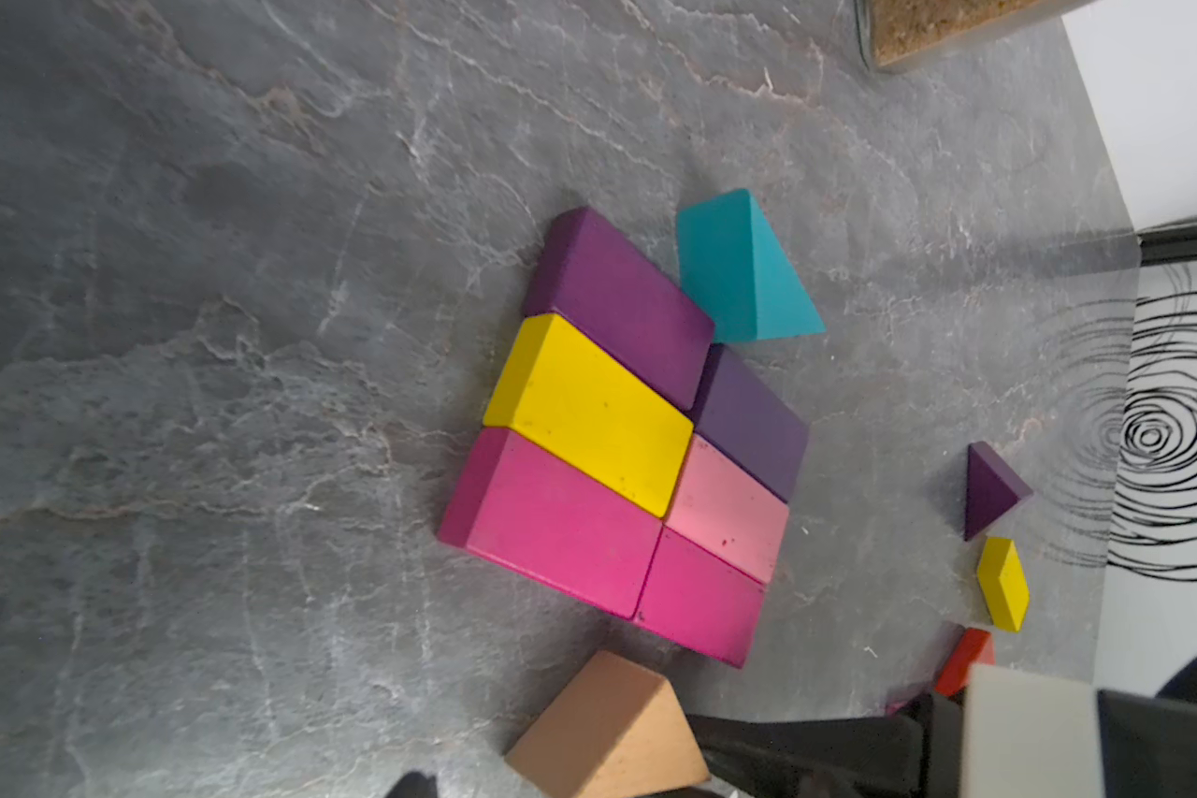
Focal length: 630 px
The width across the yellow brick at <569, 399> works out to 2.9 centimeters.
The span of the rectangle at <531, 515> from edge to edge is 2.8 centimeters.
